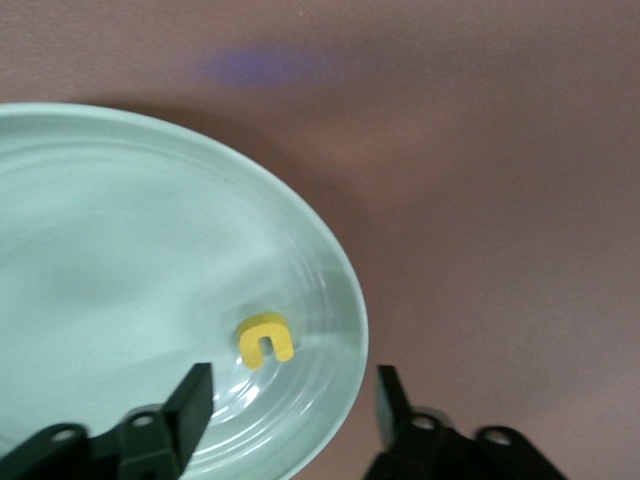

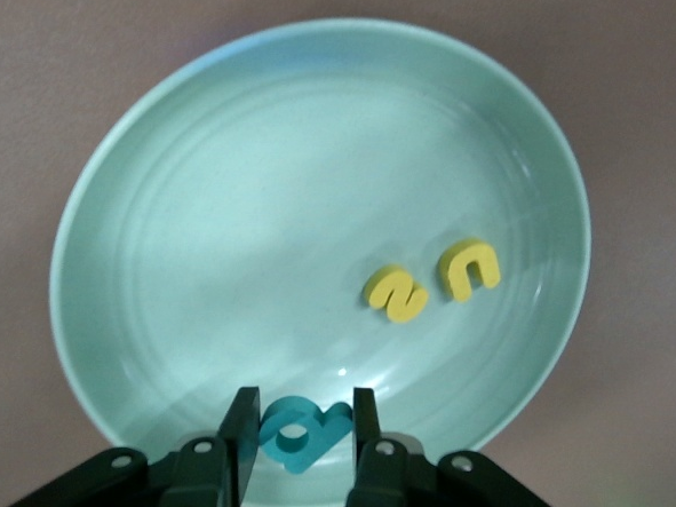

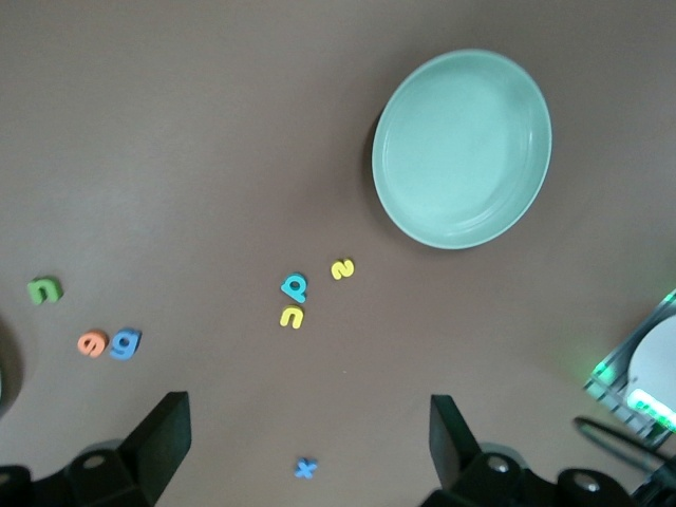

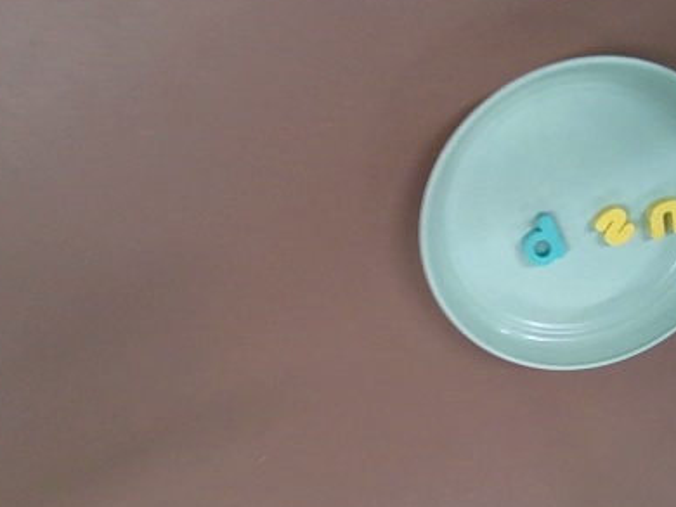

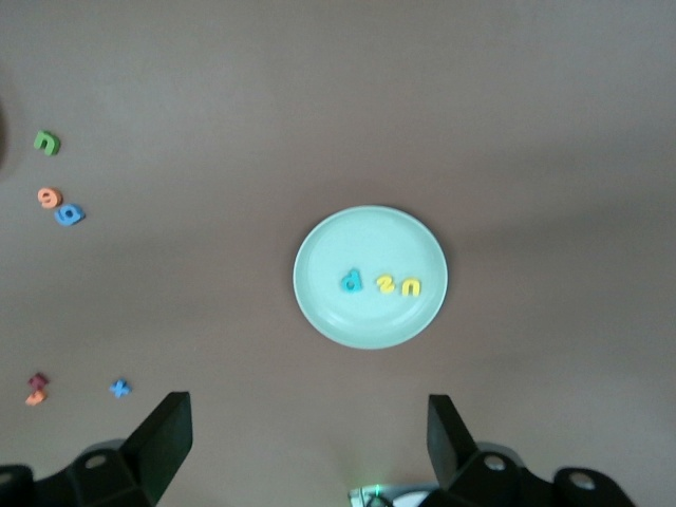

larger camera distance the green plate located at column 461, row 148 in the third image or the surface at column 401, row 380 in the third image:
surface at column 401, row 380 in the third image
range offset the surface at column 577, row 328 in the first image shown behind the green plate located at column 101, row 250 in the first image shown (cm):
7
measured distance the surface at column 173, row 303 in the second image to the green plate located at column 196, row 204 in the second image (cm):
4
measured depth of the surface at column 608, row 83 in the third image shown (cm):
45
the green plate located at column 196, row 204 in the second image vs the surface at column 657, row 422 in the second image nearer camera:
green plate located at column 196, row 204 in the second image
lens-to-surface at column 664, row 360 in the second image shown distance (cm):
25
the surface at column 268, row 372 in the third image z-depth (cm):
49
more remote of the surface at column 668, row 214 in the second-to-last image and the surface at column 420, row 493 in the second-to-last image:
surface at column 420, row 493 in the second-to-last image
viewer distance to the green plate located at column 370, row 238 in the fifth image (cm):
53
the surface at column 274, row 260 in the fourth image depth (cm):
44
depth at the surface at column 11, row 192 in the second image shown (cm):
15
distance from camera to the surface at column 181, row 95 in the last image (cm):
49
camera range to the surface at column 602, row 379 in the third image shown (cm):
59
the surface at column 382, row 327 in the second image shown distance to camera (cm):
20
